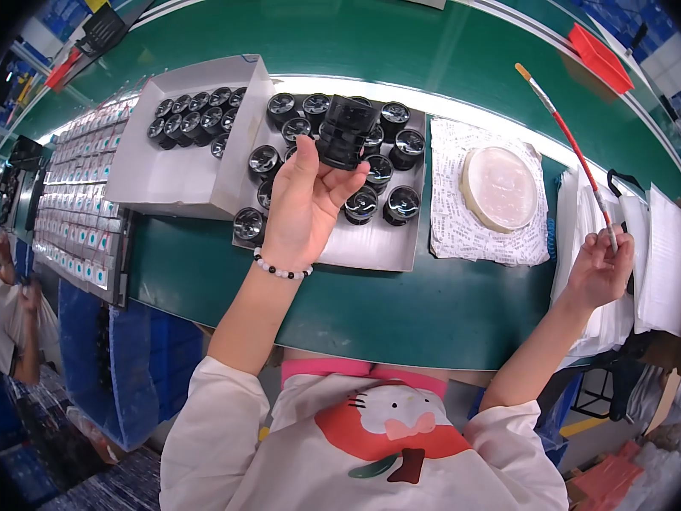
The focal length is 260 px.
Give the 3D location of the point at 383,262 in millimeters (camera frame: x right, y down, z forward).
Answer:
(50, 8, 303)

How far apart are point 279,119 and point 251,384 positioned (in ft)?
1.050

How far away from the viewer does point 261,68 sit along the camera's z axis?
251 mm

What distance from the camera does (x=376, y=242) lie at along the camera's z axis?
0.308m

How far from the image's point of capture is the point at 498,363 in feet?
0.965

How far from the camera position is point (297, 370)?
0.491m

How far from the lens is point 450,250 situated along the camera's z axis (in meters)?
0.303

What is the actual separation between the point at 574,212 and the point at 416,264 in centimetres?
25.6

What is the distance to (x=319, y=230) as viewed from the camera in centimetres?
22.0

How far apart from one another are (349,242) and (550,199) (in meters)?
0.327

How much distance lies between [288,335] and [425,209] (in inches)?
9.08

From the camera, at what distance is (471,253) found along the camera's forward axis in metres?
0.304

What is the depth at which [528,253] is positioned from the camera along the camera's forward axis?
301 mm

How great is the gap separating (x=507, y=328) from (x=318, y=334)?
258mm

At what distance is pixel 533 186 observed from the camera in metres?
0.294

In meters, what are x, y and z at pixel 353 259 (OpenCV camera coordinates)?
(0.015, 0.004, 0.302)

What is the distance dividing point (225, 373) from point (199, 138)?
12.35 inches

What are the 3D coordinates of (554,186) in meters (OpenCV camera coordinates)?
(0.346, -0.115, 0.307)
